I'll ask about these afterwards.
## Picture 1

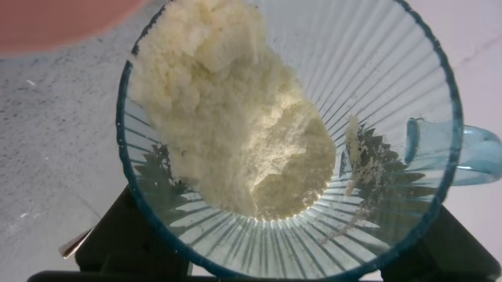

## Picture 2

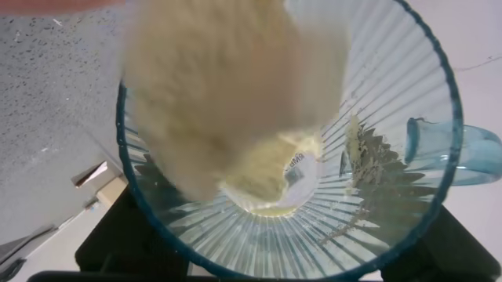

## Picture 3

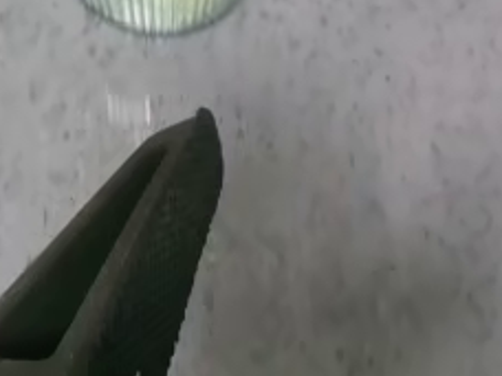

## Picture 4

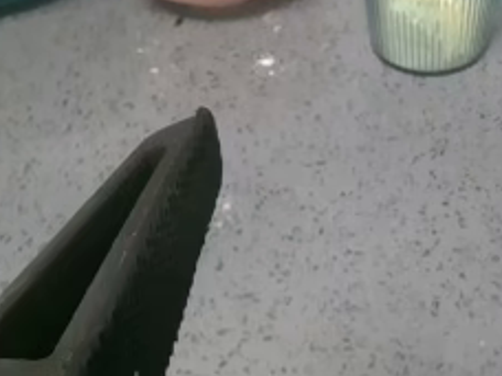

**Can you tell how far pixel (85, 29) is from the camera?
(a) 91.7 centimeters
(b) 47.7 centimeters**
(b) 47.7 centimeters

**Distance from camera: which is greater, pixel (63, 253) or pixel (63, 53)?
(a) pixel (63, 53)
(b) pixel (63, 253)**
(a) pixel (63, 53)

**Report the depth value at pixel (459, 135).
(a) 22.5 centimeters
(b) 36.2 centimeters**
(b) 36.2 centimeters

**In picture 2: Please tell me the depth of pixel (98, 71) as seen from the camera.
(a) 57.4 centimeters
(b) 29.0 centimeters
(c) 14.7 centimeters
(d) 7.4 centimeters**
(b) 29.0 centimeters

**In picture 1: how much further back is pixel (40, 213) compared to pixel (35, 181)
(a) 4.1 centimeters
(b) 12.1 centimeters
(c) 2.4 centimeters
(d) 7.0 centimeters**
(d) 7.0 centimeters

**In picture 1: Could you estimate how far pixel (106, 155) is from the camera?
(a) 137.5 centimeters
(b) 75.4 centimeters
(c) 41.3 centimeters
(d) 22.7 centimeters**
(c) 41.3 centimeters

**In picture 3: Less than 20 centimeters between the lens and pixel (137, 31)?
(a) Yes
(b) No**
(b) No

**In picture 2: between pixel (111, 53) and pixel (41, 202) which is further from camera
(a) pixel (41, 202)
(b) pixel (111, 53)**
(a) pixel (41, 202)

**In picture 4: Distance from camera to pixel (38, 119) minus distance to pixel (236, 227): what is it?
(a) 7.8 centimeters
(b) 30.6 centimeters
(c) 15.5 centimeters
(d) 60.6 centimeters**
(a) 7.8 centimeters

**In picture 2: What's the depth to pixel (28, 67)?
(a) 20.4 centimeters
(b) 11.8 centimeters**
(a) 20.4 centimeters

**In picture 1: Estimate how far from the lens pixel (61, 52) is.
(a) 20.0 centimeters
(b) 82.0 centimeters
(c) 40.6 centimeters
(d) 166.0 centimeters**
(a) 20.0 centimeters

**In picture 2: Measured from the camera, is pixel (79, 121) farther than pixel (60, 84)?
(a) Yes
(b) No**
(a) Yes

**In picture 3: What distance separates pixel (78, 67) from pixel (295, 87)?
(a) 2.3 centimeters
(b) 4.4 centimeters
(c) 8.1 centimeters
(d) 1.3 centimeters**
(c) 8.1 centimeters

